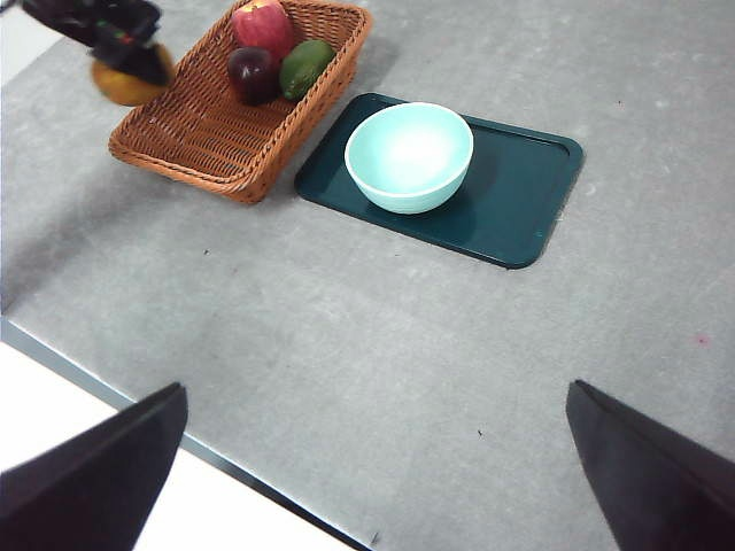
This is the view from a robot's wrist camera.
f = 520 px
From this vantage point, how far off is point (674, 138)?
20.2 inches
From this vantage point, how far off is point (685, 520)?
3.2 inches
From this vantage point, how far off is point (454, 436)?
15.6 inches
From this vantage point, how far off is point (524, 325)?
17.1 inches
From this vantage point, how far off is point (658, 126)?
20.6 inches
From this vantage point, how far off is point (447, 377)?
16.6 inches
